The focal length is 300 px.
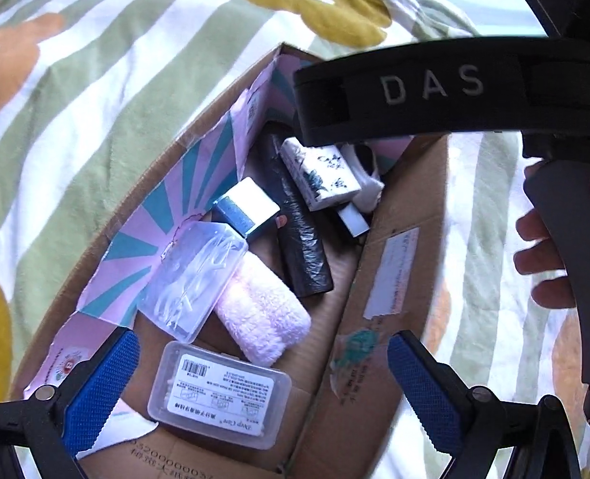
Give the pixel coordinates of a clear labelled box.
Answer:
(219, 393)

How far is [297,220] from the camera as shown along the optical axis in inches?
9.33

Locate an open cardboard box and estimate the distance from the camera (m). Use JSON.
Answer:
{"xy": [360, 338], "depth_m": 0.188}

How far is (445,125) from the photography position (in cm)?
5.2

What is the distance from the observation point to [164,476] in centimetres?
10.7

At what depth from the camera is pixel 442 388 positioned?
7.3 centimetres

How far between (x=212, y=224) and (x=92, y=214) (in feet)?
0.38

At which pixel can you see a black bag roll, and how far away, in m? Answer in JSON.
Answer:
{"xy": [300, 242], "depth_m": 0.232}

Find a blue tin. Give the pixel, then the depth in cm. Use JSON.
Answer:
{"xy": [247, 206], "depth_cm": 22.0}

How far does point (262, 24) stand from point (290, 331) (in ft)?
1.22

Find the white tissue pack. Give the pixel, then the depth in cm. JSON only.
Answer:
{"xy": [319, 173], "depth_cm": 23.0}

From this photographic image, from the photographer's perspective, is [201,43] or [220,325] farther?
[201,43]

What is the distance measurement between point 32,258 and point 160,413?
0.17m

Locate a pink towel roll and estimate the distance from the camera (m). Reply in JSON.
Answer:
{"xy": [262, 309], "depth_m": 0.191}

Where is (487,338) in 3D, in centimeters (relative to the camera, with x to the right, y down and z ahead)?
(22.9, 11.2, 27.8)

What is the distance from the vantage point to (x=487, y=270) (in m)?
0.31

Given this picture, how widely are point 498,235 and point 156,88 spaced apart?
0.45 metres

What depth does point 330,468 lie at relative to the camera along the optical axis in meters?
0.13

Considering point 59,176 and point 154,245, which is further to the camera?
point 59,176

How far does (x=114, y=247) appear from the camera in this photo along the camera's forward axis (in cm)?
13.0

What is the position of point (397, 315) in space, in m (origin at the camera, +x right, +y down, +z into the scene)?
(0.063, 0.045, 0.170)

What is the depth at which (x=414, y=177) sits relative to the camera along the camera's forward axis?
0.782 ft

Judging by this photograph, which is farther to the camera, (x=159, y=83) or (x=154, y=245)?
(x=159, y=83)
